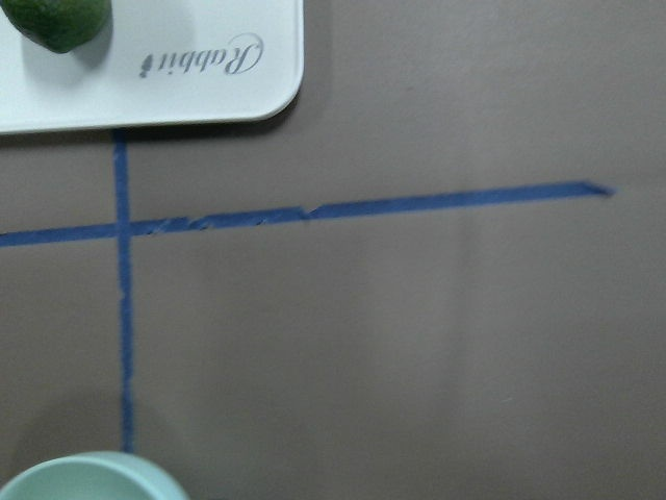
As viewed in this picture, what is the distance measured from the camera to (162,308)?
1.079 feet

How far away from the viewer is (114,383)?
33.0 cm

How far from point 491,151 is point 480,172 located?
0.01m

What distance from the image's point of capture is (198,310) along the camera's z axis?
326 mm

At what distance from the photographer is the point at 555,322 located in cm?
30.1

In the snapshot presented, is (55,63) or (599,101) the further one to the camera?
(55,63)

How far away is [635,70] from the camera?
11.90 inches

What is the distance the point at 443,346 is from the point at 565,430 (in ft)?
0.29

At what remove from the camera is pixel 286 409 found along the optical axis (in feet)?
1.04

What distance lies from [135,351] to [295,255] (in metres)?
0.13

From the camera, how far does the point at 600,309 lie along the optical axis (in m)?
0.30

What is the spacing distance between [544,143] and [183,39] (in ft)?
0.82

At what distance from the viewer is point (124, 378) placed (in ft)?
1.08

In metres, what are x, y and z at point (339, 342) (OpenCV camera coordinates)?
(0.004, 0.061, 0.315)

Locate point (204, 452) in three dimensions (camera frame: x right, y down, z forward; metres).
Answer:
(-0.087, 0.136, 0.321)

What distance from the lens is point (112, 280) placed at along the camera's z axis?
0.33 meters

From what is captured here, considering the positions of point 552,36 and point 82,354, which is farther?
point 82,354

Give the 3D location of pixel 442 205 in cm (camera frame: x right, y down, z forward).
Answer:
(7.0, -2.8, 31.1)

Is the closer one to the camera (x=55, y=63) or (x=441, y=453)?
(x=441, y=453)

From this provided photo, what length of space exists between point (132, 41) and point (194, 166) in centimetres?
9.8

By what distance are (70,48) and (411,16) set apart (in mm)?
234
